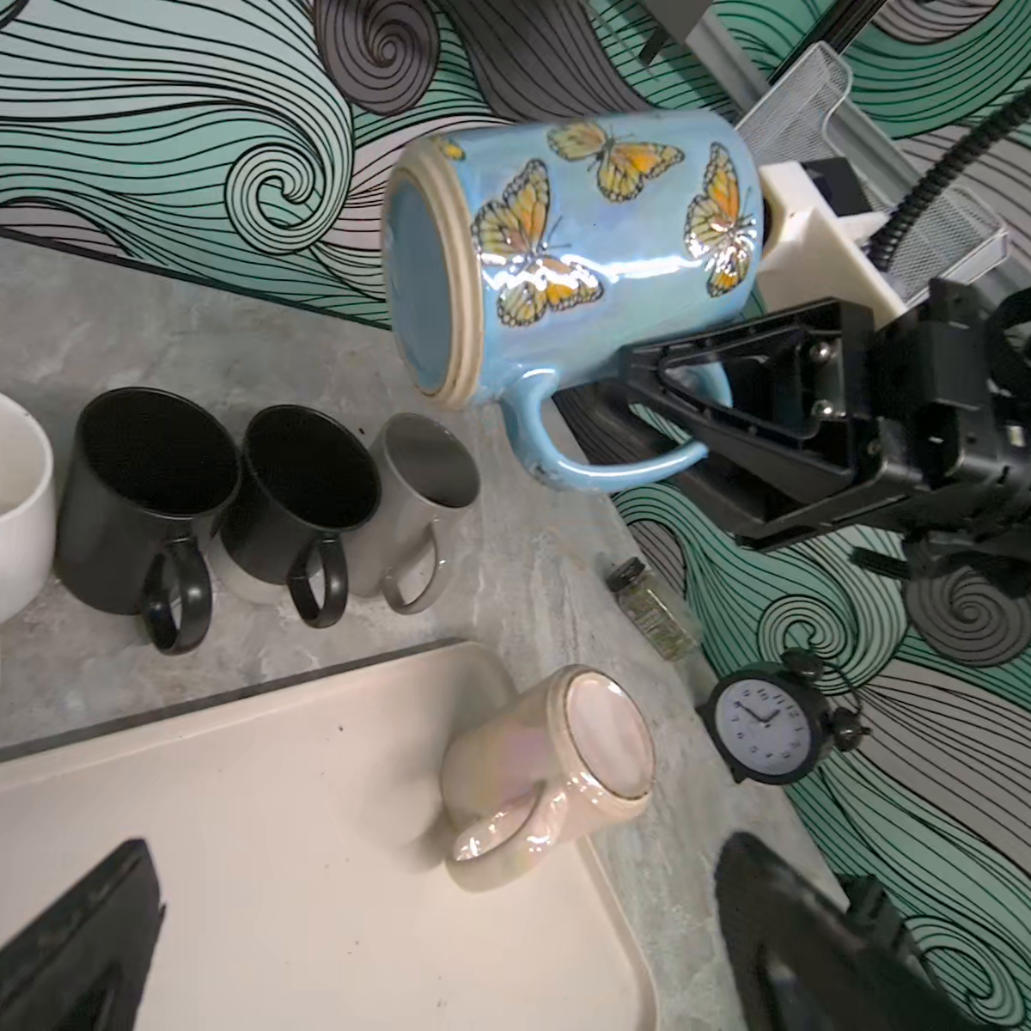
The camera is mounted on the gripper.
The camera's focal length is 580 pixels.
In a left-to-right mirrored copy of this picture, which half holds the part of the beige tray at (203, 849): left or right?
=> right
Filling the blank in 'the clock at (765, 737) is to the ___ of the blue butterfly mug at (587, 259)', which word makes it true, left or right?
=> right
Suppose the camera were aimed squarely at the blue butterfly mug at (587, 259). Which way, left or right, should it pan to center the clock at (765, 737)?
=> right
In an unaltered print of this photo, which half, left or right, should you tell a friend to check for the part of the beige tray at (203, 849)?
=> left
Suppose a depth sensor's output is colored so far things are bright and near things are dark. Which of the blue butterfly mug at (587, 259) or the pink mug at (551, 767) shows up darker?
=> the blue butterfly mug
